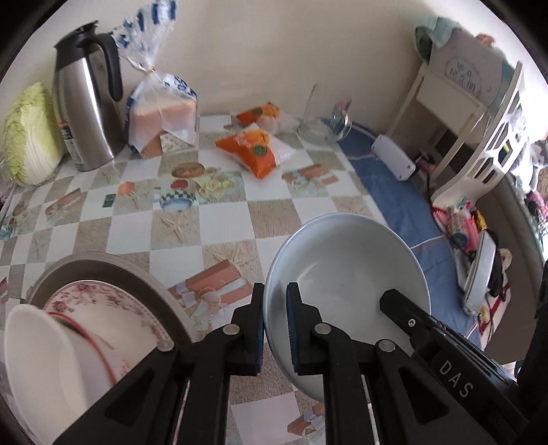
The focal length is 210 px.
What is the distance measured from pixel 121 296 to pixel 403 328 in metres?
0.219

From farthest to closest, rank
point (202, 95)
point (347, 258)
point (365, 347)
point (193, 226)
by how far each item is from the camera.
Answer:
point (202, 95) → point (193, 226) → point (347, 258) → point (365, 347)

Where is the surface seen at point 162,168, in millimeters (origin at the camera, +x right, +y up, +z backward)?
(-179, 108, -294)

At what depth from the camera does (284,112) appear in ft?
1.262

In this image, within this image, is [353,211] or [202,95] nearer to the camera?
[353,211]

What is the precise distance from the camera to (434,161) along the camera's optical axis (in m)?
0.583

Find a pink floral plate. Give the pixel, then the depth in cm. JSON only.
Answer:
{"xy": [113, 308], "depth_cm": 14.4}

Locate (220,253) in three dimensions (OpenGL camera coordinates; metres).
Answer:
(-0.062, -0.022, -0.244)

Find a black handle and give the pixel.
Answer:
(114, 73)

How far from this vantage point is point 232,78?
0.349 metres

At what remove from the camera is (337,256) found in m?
0.147

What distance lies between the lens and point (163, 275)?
21.5cm

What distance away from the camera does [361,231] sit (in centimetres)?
13.8

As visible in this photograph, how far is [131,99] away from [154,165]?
12.5 cm

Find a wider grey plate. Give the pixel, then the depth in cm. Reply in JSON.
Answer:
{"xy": [102, 263], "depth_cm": 14.3}

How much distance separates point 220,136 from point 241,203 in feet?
0.563

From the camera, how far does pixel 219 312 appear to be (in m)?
0.208

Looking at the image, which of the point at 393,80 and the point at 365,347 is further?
the point at 393,80

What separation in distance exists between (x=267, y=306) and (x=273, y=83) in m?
0.468

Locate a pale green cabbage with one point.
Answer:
[29,133]

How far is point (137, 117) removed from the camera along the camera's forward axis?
0.722 ft
